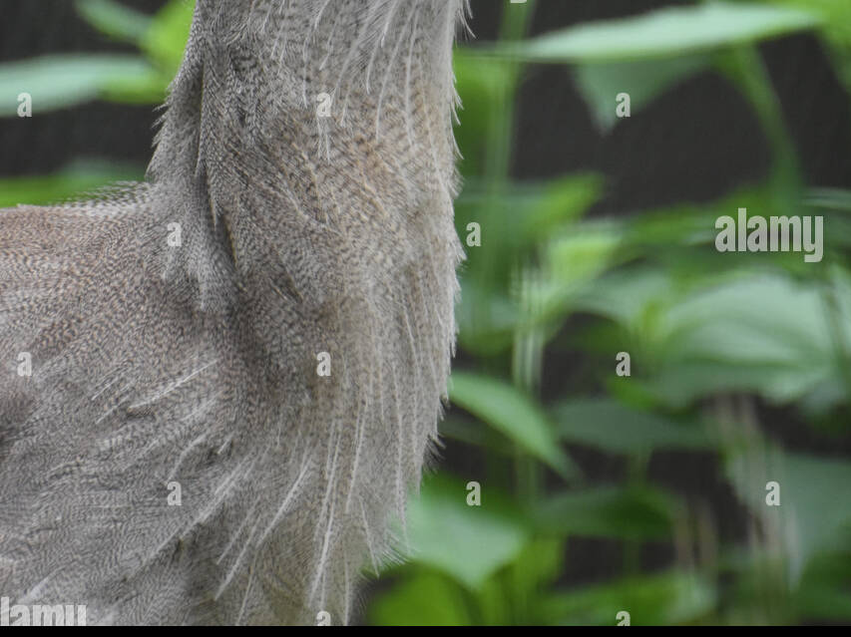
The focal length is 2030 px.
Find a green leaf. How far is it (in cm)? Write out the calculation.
Pixel: (665, 33)
Endpoints: (500, 52), (818, 16)
Apparent size = √((818 − 500)² + (52 − 16)²) = 320 px
True size ≈ 9.0 cm
Distance = focal length × true size / apparent size = 2030 × 9.0 / 320 = 57.1 cm
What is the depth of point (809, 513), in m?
0.560
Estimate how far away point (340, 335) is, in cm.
46.8
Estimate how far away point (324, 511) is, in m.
0.476
